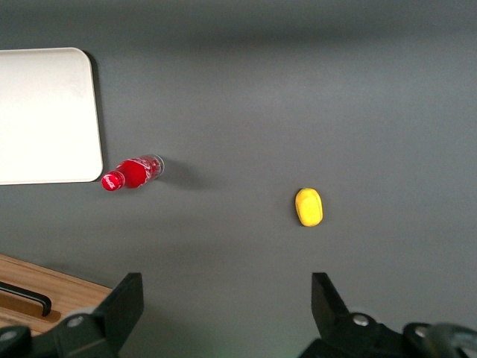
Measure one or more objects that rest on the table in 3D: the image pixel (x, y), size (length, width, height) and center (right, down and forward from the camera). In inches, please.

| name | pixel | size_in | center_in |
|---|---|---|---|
| red soda bottle | [131, 173] | [1.9, 1.7, 7.1] | [-6.9, -0.6, 20.2] |
| yellow oval object | [308, 201] | [3.0, 2.0, 1.7] | [5.6, 2.2, 23.2] |

